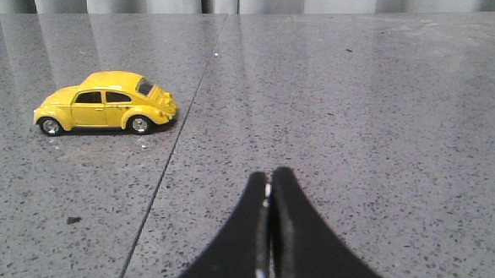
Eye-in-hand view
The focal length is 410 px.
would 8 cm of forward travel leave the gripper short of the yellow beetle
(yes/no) yes
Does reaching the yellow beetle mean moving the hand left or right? That's left.
